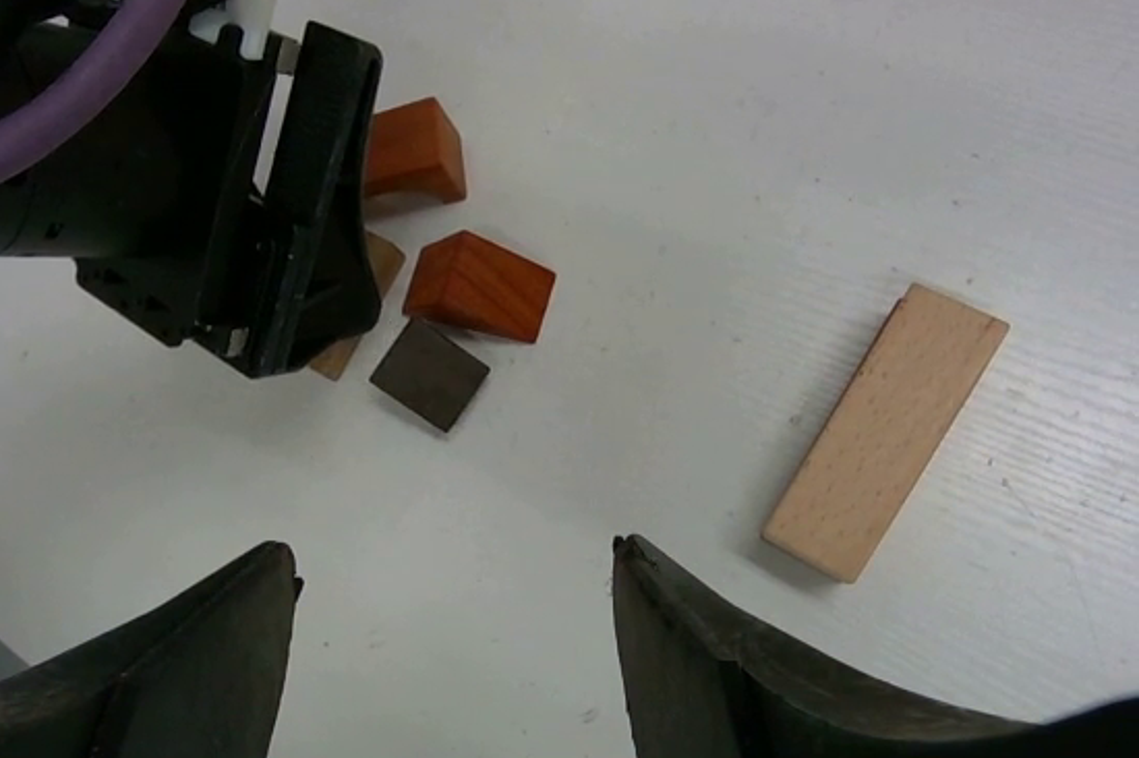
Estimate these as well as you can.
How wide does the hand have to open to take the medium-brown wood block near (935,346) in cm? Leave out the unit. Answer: 2.9
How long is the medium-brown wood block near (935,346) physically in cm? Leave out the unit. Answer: 8.8
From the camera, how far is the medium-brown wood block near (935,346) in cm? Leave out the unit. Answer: 23.8
